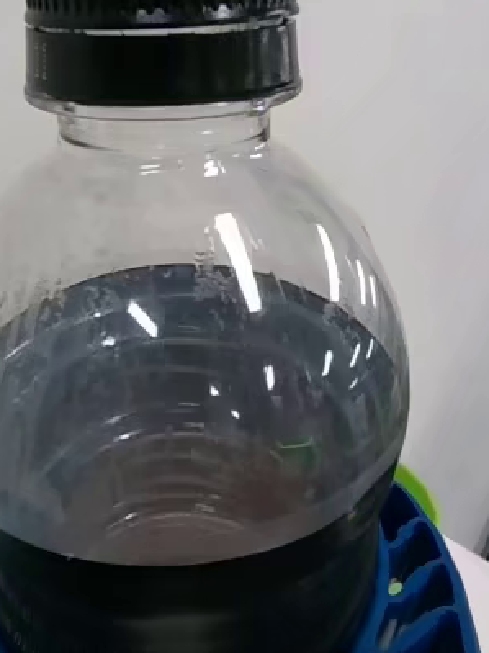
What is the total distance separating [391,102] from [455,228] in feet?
0.743

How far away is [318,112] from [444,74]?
0.555ft

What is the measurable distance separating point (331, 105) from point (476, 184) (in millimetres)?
302

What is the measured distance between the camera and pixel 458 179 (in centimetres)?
65.4

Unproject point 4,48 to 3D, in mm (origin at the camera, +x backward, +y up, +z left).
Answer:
(-264, 121, 104)

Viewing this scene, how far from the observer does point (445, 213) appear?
2.183 ft

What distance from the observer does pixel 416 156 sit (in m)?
0.571

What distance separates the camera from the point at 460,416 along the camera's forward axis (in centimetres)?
97.2

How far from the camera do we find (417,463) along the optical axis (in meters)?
0.898

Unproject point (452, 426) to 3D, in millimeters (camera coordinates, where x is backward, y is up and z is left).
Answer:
(-960, -141, -296)

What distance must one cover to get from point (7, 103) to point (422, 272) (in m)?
0.501

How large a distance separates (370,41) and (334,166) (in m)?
0.091

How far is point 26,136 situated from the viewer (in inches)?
11.41

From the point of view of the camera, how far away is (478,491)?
4.043 ft

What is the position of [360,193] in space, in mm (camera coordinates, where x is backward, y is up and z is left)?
(-530, 109, -95)

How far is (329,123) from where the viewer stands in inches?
18.18

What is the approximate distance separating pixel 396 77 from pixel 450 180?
17.3cm

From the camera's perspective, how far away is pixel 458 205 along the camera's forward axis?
0.679 m
